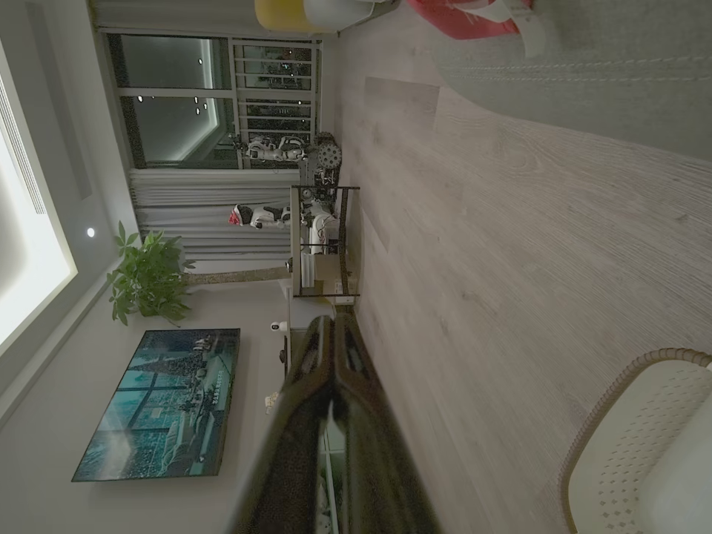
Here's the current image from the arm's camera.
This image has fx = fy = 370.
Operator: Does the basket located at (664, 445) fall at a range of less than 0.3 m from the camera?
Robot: Nope
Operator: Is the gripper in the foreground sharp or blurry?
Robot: The gripper in the foreground looks blurry.
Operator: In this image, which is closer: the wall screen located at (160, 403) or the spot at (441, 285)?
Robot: The spot at (441, 285)
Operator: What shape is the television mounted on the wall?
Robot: Rectangular
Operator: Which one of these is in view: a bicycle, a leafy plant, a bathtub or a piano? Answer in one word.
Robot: Plant
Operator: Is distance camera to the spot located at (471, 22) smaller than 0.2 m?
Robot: Nope
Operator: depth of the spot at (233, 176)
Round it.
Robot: 3.6 m
